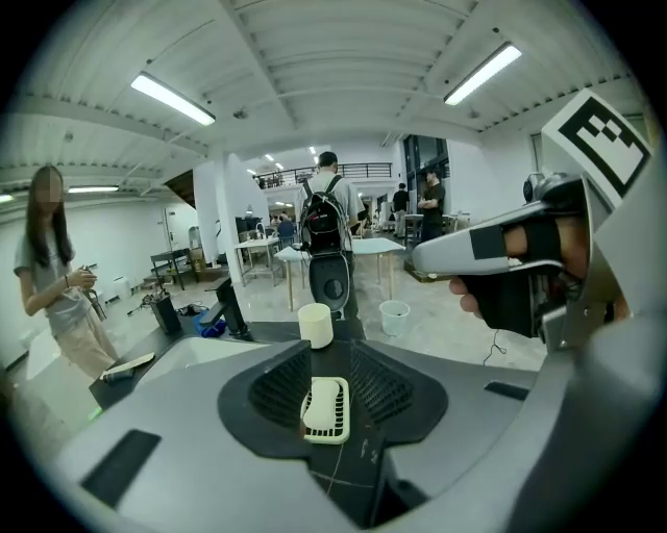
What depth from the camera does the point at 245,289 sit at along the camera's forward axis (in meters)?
2.725

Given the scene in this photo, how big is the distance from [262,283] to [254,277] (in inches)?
19.11

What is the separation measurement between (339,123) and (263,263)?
3.238m

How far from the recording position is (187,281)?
3184mm

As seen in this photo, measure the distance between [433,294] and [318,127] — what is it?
3.428 m

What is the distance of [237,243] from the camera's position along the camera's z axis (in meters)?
3.043

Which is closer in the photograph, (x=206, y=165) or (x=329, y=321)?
(x=329, y=321)

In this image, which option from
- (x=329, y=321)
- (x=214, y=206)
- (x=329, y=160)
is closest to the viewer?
(x=329, y=321)

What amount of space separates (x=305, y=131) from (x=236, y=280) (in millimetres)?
3296

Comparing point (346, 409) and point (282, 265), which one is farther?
point (282, 265)

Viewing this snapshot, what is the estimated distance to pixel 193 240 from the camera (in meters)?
3.671

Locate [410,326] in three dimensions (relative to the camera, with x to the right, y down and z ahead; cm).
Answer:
(84.2, 66.9, 154.0)

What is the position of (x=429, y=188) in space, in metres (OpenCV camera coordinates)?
(1.542, -1.198, 2.119)

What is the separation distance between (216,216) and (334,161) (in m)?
3.466

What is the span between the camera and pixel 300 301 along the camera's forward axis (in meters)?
2.252

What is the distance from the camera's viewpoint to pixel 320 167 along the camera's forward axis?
1.271m

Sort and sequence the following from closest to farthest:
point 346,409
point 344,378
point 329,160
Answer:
point 346,409, point 344,378, point 329,160

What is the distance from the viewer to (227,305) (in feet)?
1.380

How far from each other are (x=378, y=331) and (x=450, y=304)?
1.114 metres

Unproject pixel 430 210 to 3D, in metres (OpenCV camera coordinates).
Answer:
(1.556, -0.850, 2.180)

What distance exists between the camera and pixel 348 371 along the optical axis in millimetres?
320

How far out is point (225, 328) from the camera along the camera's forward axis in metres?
0.473
